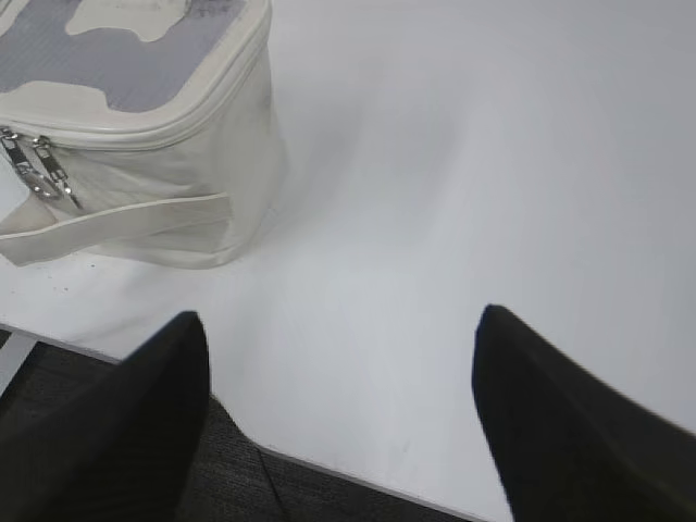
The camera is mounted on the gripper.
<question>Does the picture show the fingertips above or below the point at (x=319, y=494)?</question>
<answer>In the picture, the fingertips are above the point at (x=319, y=494).</answer>
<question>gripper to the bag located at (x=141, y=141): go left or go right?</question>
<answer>Left for the bag located at (x=141, y=141).</answer>
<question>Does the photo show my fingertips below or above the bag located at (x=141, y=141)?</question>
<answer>In the photo, the fingertips are below the bag located at (x=141, y=141).</answer>
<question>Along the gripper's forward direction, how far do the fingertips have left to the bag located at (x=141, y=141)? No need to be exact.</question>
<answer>The bag located at (x=141, y=141) is 0.18 m ahead.</answer>
